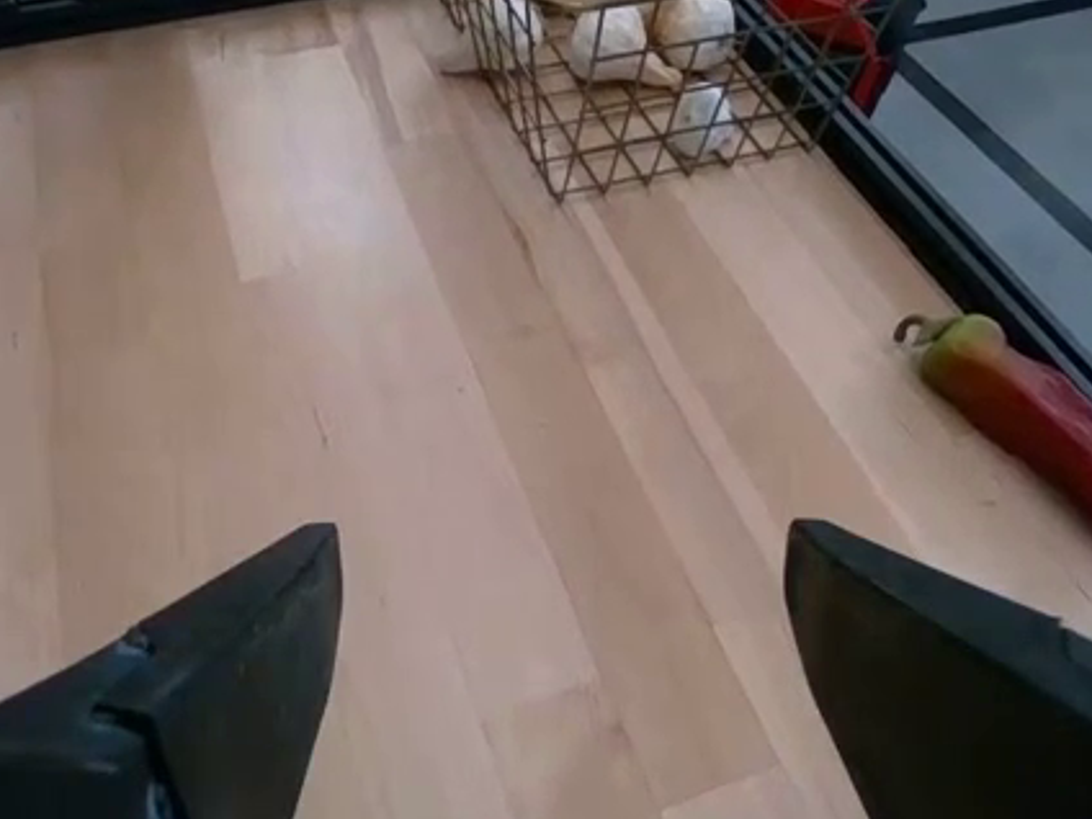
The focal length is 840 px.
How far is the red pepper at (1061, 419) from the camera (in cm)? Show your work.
Physical size ≈ 3.3 cm
Opposite edges: (1026, 459), (1083, 396)
Size in the image = √((1083 − 1026)² + (459 − 396)²) = 85 px
Distance from the camera = focal length × physical size ÷ size in the image = 840 × 3.3 ÷ 85 = 32.6 cm
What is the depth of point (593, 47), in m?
0.482
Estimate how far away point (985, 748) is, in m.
0.070
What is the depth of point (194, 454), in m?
0.354
